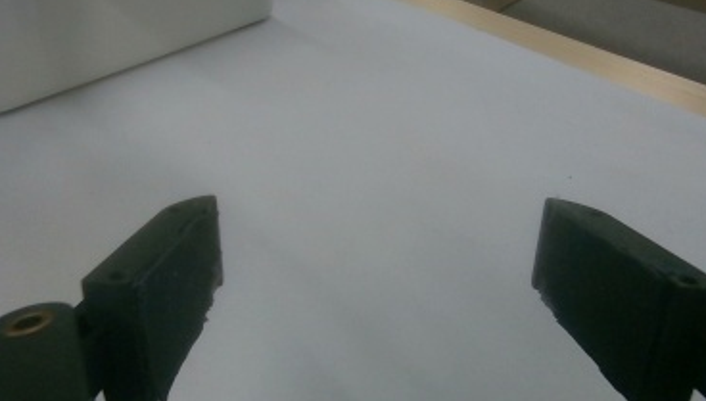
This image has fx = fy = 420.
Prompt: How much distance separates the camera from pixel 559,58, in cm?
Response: ~40.9 cm

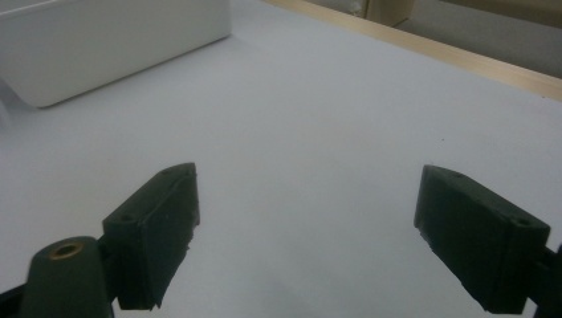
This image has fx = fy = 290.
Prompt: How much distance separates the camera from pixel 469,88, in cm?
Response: ~31.1 cm

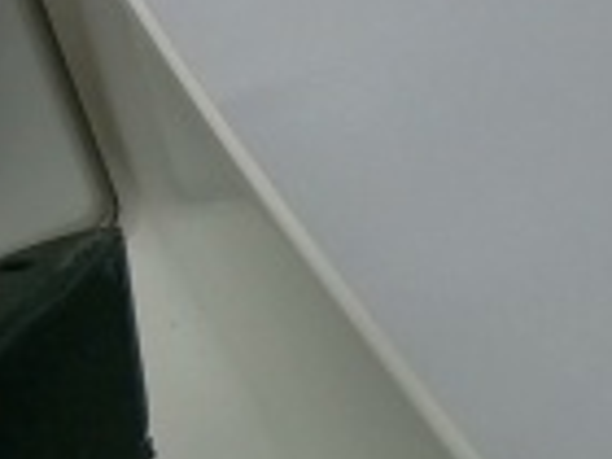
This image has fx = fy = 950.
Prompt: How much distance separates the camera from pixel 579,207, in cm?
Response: ~29.0 cm

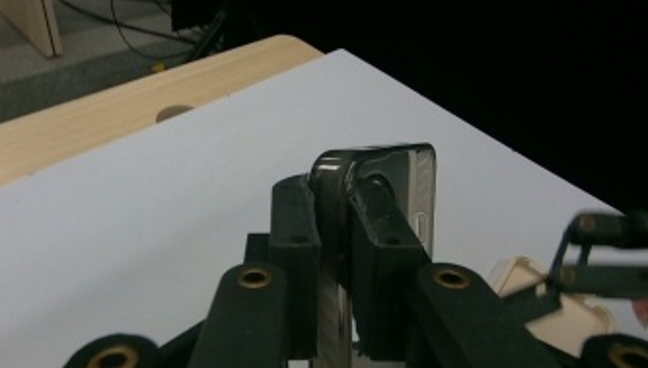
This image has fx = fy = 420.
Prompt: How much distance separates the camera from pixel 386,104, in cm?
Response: ~48.5 cm

